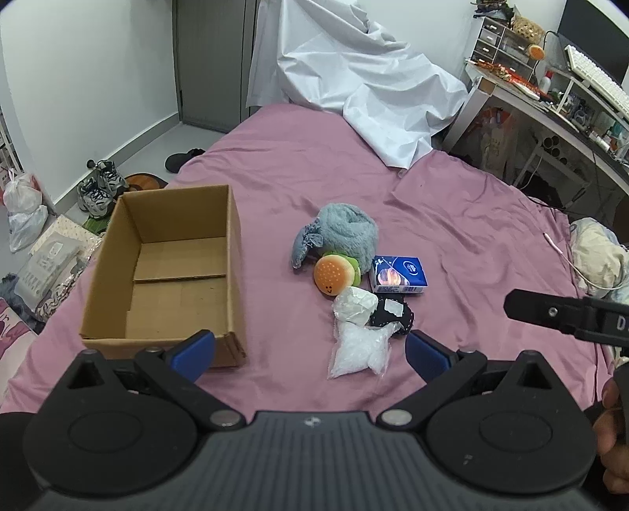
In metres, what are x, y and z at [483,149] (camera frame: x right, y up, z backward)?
(0.603, 0.393, -0.842)

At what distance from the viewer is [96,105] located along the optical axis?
0.89m

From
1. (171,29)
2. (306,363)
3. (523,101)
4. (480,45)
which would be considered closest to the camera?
(306,363)

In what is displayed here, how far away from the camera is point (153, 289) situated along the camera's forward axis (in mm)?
336

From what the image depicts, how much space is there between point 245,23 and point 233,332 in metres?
1.33

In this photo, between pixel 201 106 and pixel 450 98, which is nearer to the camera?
pixel 450 98

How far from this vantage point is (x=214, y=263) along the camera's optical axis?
0.37 m

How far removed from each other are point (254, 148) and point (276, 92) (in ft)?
1.20

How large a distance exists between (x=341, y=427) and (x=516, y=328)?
16.59 inches

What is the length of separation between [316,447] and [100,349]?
0.846 feet

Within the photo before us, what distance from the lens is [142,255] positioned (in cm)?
36.2

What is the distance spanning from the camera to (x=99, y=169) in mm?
976

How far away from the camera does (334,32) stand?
670mm

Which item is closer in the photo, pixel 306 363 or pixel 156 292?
pixel 306 363

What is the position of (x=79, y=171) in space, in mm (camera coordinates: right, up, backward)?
(-1059, 416, -977)

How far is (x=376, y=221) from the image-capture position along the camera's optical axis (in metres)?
0.45

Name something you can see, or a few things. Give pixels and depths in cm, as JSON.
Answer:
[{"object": "black pouch", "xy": [393, 315], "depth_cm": 32.9}, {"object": "burger toy", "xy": [336, 273], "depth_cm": 33.8}, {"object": "bed", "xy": [452, 220], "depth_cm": 47.0}, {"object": "blue tissue pack", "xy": [399, 275], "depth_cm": 35.7}, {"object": "grey plush", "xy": [346, 232], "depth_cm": 33.9}, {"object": "desk", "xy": [538, 113], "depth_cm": 47.1}]

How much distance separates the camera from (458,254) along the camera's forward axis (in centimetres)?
42.0
